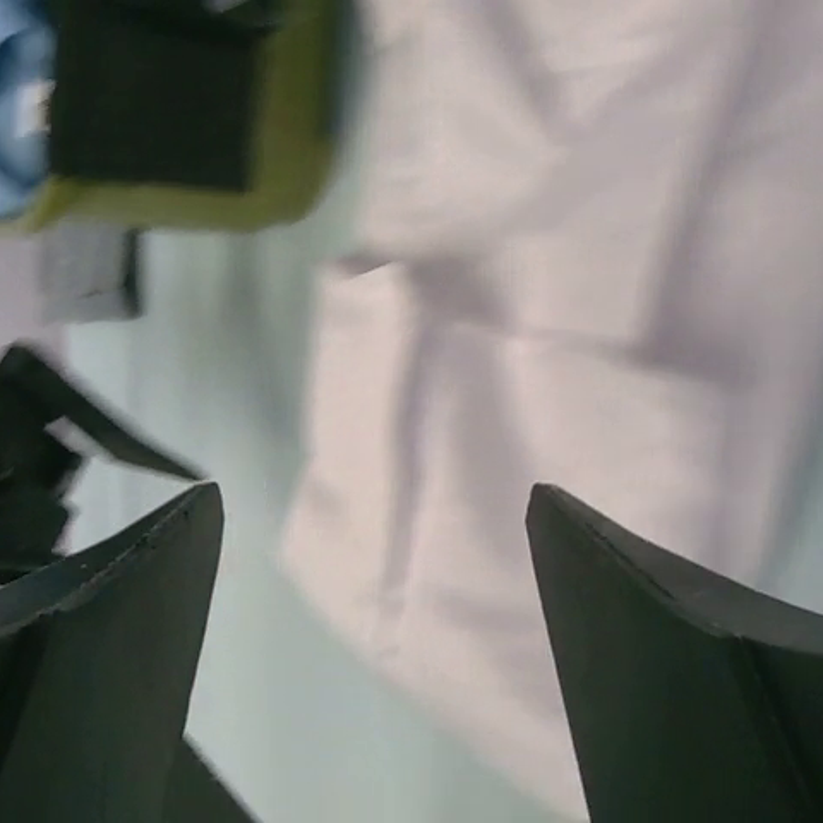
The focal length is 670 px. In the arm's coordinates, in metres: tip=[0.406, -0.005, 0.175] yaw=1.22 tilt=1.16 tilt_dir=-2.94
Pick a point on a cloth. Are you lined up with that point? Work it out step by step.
Cloth: at (635, 201)
Going straight down, the gripper lands at: (708, 448)
Offset right in the picture ≈ -0.026 m
Offset up in the picture ≈ 0.097 m
Picture right, in the arm's axes = (cos(yaw), sin(yaw)) = (cos(1.22), sin(1.22)) = (0.344, 0.939)
Picture up, in the arm's axes = (-sin(yaw), cos(yaw)) = (-0.939, 0.344)
Move = offset right × picture right + offset up × picture up = -0.026 × (0.344, 0.939) + 0.097 × (-0.939, 0.344) = (-0.100, 0.009) m
Target = tip + move = (0.406, -0.005) + (-0.100, 0.009) = (0.306, 0.004) m
Distance to move = √((-0.100)² + 0.009²) = 0.100 m
Lined up (within 0.02 m)? 0.100 ≥ 0.02, so no
